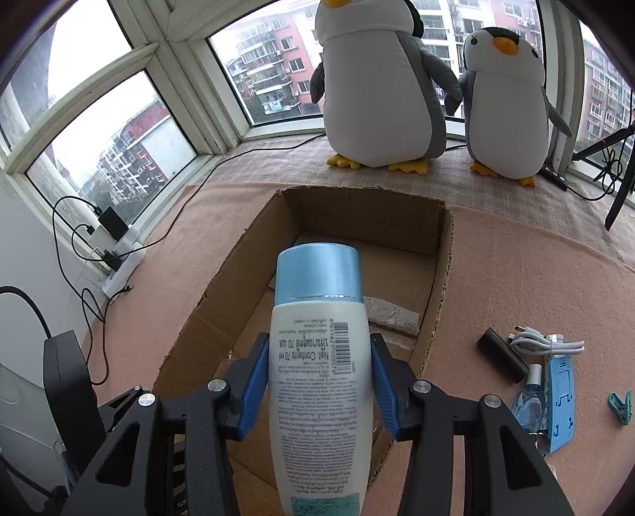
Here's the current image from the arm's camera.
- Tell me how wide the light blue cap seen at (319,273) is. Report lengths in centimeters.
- Approx. 4.0 cm.
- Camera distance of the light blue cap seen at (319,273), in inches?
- Approx. 4.3 in.
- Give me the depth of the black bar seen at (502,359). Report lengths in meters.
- Approx. 0.139 m.
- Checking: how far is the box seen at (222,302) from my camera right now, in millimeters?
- Approx. 206 mm.
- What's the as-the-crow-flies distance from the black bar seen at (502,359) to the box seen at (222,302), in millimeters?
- Approx. 238 mm.
